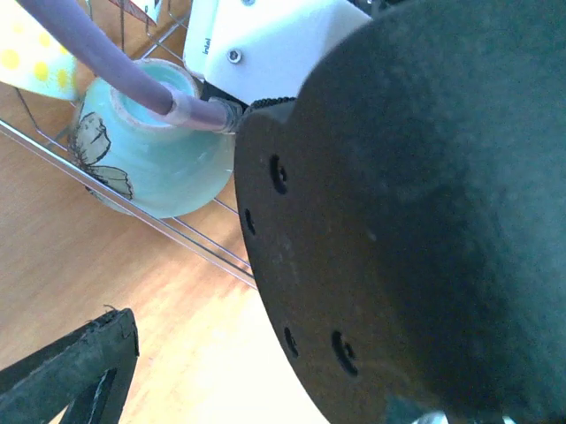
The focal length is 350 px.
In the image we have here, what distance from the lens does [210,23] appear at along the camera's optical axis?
0.433 ft

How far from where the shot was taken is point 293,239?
61 mm

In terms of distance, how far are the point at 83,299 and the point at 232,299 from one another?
106mm

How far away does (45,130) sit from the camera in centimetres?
27.2

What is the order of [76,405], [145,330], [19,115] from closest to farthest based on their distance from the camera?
[76,405] → [145,330] → [19,115]

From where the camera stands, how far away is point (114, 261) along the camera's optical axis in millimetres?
257

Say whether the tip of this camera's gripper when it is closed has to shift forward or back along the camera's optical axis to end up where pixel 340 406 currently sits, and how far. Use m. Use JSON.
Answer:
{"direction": "back", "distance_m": 0.031}

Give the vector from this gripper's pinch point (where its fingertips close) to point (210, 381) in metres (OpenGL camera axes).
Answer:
(-0.052, -0.091, -0.155)

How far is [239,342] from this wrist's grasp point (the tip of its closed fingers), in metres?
0.184

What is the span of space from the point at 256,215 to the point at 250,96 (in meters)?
0.075

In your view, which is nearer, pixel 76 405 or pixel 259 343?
pixel 76 405

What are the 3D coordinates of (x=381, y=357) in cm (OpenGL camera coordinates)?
(1.3, -2.0, -4.6)

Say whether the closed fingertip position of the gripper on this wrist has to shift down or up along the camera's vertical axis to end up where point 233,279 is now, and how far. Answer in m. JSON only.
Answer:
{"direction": "down", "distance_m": 0.022}

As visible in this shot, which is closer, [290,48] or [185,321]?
[290,48]

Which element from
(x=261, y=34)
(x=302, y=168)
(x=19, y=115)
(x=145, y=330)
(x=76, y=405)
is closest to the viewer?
(x=302, y=168)

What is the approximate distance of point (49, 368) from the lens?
6.2 centimetres

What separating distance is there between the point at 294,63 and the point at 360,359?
0.361 ft

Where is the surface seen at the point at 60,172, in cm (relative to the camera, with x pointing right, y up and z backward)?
(-17.0, 2.8, -26.5)

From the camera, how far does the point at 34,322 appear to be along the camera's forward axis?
9.11 inches

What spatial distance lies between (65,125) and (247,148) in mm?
273

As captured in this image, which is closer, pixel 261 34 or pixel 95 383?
pixel 95 383

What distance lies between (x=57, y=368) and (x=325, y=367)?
0.050m

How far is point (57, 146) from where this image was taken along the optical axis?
266mm

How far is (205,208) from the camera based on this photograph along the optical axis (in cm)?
28.9

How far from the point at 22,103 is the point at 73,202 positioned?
0.304 feet

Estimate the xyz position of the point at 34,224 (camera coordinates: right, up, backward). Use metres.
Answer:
(-0.178, -0.011, -0.249)

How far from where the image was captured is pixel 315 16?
0.407 ft
